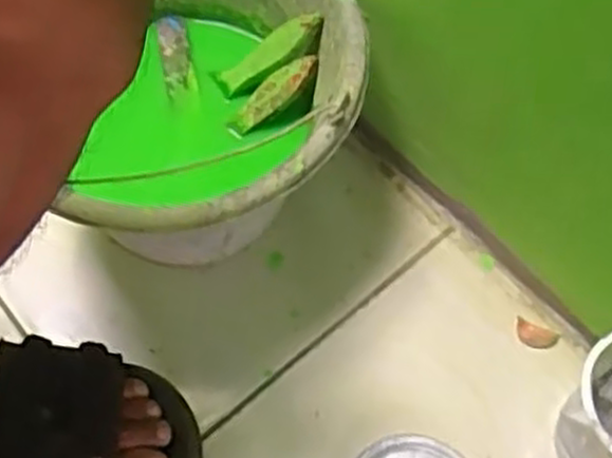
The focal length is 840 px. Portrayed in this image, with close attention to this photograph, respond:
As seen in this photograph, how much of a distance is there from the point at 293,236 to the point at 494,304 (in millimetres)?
158

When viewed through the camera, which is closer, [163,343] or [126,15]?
[126,15]

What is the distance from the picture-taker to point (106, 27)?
248mm

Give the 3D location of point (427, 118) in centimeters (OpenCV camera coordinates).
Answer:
(8.9, -8.2, 62.1)

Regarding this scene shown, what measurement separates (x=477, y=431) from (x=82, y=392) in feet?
0.875

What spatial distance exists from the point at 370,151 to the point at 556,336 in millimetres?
204

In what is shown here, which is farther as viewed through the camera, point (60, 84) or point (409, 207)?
point (409, 207)

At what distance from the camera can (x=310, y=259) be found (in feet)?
2.115

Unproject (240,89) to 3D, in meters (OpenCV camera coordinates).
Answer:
(-0.048, -0.103, 0.605)

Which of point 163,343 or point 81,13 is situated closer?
point 81,13

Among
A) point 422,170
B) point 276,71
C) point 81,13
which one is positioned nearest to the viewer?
point 81,13

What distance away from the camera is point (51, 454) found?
1.704 feet

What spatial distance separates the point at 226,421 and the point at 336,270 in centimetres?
13.9

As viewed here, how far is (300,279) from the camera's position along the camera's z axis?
638mm

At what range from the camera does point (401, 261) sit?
64.6 cm

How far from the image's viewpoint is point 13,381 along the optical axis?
1.750ft

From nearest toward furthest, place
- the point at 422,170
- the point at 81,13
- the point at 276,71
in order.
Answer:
the point at 81,13
the point at 276,71
the point at 422,170

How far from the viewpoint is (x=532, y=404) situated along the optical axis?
0.600 meters

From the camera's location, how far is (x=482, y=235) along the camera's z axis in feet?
2.130

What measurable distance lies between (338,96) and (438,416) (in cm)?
23.7

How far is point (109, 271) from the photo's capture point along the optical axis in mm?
640

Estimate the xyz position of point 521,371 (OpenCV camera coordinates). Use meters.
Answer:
(0.151, 0.100, 0.611)

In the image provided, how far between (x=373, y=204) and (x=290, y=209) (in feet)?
0.218
